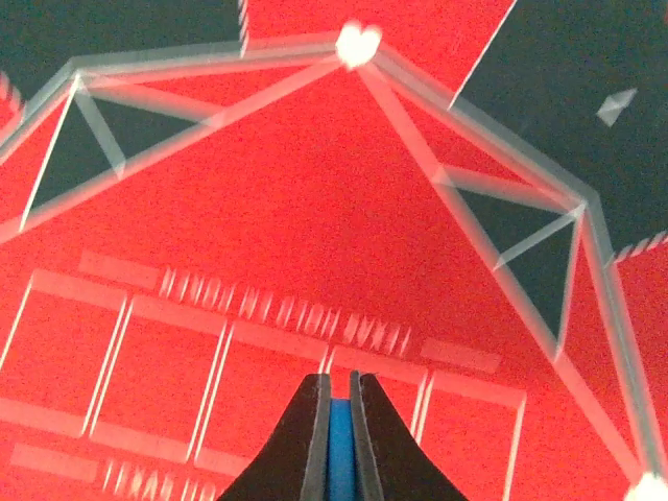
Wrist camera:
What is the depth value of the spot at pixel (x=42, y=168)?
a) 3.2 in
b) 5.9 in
b) 5.9 in

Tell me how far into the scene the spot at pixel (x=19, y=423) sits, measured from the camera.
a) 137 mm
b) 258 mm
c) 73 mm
a) 137 mm

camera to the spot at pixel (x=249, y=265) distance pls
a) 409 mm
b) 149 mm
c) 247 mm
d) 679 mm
b) 149 mm

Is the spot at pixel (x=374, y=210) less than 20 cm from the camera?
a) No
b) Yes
b) Yes

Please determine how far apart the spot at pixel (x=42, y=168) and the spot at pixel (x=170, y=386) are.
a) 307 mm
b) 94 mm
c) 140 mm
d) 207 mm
b) 94 mm

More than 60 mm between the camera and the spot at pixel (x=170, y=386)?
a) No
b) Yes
b) Yes

